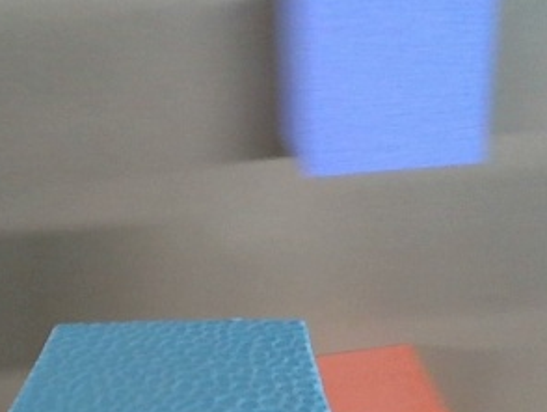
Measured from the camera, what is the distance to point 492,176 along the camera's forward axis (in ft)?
1.053

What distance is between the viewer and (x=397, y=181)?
0.317 meters

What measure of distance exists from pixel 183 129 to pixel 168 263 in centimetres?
6.1

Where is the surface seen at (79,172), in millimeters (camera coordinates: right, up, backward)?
(-82, 14, -301)

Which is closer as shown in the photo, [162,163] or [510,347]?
[162,163]

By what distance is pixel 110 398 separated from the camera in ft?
0.440

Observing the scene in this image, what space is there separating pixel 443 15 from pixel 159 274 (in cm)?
16.1

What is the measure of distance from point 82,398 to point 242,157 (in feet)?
0.598

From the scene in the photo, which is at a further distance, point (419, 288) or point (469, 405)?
point (469, 405)

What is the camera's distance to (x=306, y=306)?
1.091ft

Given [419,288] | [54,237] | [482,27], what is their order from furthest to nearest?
[419,288] > [54,237] > [482,27]

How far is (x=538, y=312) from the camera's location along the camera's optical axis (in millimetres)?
347

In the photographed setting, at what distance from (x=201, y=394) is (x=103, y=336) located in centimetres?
3.8

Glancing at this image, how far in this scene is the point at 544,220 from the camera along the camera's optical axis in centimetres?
33.1

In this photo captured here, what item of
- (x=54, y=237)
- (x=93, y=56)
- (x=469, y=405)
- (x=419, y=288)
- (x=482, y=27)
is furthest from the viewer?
(x=469, y=405)

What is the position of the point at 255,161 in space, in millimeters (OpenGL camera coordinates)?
(-8, 18, -307)

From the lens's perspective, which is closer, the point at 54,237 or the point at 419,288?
the point at 54,237

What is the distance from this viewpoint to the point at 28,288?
31.5 cm

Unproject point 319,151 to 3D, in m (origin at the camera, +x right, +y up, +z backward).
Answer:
(0.015, 0.017, -0.246)

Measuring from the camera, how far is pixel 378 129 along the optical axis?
24.6 centimetres

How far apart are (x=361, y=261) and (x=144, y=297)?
0.100 m

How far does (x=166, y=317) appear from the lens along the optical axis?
1.072 ft
